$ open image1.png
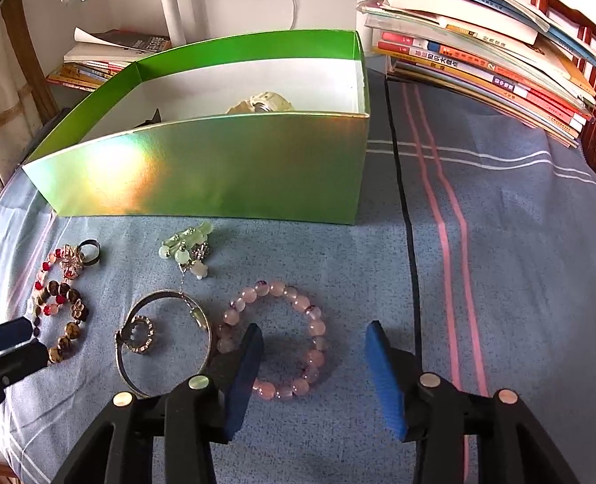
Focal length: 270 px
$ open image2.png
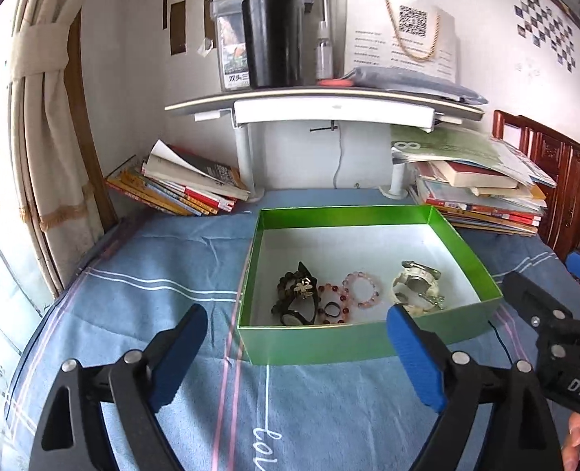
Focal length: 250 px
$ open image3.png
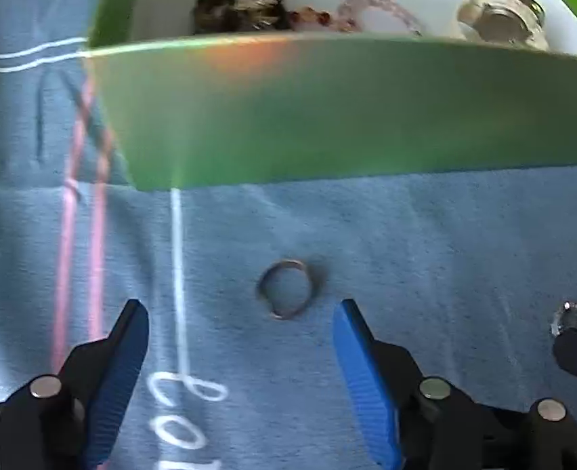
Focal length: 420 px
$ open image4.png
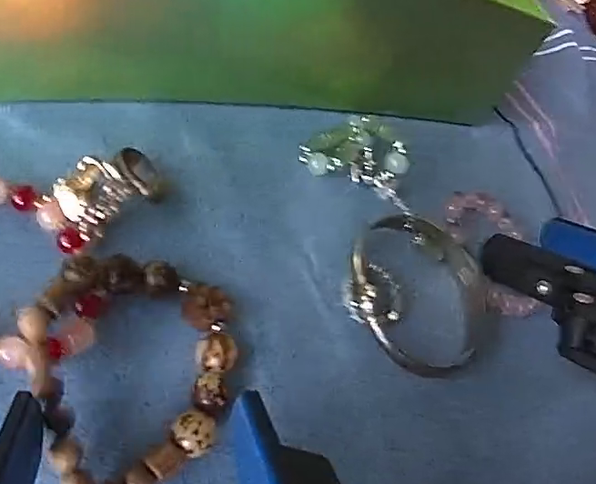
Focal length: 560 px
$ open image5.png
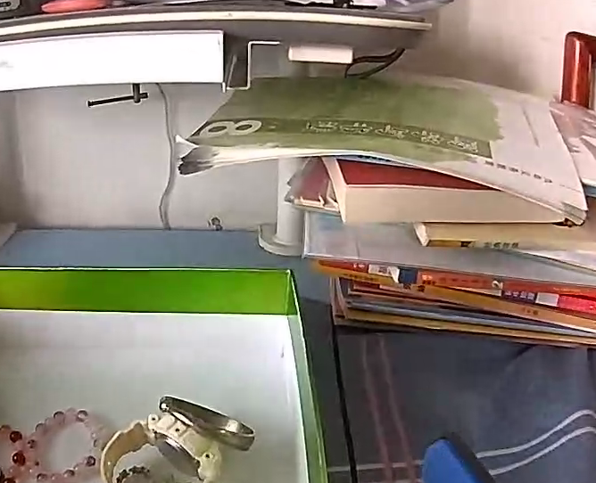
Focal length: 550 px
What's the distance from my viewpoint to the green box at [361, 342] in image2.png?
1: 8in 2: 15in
1

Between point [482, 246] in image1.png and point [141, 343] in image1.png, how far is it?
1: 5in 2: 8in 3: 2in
2

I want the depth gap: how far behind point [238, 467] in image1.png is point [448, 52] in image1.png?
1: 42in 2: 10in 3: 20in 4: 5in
4

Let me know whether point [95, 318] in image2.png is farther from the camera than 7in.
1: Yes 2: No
1

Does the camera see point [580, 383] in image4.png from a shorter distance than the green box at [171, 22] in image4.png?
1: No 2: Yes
1

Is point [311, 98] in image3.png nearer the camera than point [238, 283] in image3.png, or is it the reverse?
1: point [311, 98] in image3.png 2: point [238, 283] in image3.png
1

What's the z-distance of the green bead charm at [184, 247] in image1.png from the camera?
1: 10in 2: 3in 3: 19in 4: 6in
4

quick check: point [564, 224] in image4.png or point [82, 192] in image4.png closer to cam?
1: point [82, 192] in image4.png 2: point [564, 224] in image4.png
1

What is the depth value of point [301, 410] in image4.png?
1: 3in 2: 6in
2

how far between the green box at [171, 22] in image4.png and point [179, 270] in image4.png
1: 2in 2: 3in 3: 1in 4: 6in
2

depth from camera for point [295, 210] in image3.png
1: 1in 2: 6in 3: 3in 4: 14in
2

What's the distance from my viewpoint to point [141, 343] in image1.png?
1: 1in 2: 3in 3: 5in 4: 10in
3

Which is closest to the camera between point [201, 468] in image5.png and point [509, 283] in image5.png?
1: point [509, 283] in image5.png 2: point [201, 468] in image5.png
2

